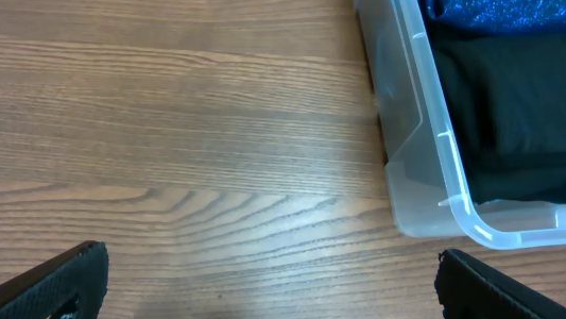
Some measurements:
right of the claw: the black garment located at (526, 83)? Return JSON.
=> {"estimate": true}
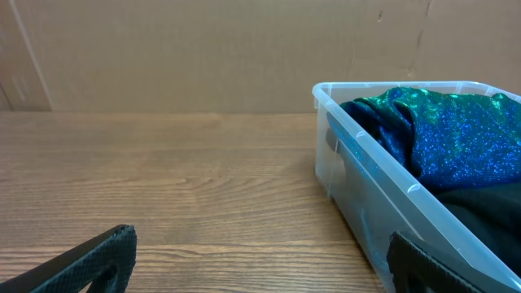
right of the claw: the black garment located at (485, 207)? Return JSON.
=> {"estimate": true}
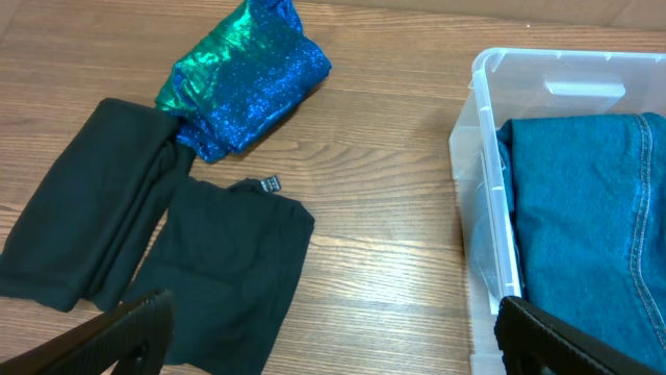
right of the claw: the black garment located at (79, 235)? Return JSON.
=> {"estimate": false}
